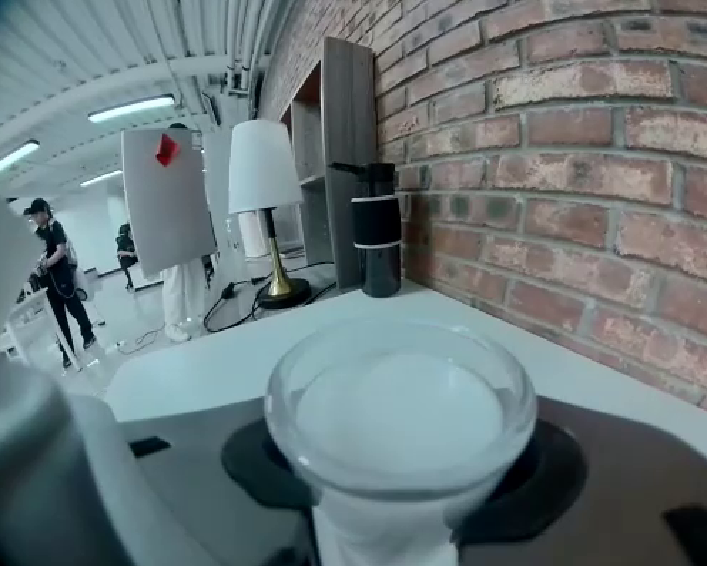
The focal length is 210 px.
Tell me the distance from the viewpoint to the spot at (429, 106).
Close to 12.0 inches.
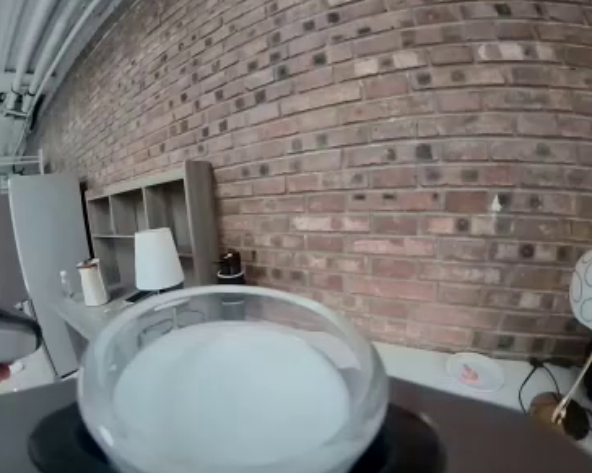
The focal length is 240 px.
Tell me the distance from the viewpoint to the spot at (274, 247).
Close to 31.7 inches.
